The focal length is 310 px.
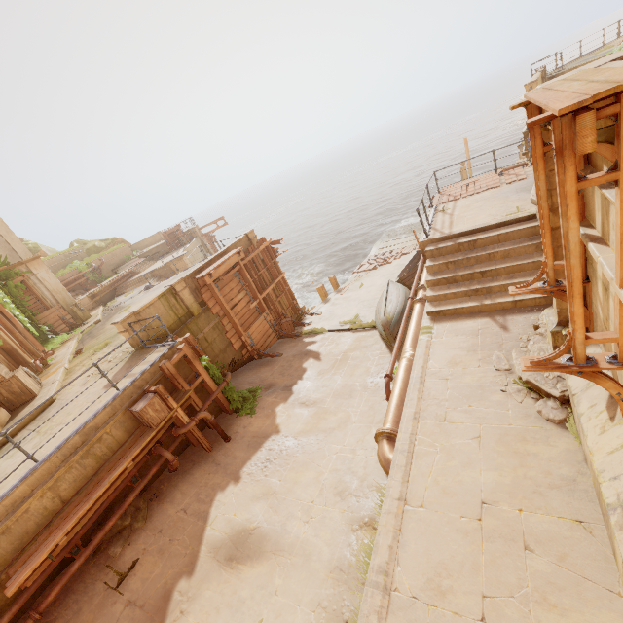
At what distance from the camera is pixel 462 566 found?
3.97m

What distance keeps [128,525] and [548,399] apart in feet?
30.1

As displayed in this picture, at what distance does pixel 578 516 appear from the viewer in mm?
3916

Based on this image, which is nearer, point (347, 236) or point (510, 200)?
point (510, 200)

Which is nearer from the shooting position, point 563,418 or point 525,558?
point 525,558

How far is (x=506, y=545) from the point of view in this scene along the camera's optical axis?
156 inches

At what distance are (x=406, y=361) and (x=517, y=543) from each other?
195 inches

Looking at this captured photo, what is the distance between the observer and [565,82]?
337cm

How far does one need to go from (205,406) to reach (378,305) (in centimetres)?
780

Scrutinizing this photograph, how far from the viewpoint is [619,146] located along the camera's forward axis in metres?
2.41

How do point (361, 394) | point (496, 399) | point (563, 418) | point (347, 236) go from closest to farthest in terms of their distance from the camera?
point (563, 418)
point (496, 399)
point (361, 394)
point (347, 236)

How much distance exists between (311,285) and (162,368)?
22.3 metres

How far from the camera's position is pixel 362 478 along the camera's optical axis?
277 inches

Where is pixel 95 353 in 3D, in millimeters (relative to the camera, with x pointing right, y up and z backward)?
(-8593, -1688, -12414)

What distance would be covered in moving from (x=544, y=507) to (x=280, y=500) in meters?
5.21

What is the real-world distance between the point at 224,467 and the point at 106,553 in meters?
2.90

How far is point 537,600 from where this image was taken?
346 centimetres

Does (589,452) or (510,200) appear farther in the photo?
(510,200)

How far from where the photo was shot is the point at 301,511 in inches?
269

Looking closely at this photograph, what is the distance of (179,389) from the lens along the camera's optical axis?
9.04 metres

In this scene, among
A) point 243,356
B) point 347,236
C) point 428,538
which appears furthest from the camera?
point 347,236

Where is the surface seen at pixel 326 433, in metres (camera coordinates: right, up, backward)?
(0.43, -3.44, -8.78)

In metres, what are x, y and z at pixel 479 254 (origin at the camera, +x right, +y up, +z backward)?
(4.65, 1.58, -8.62)
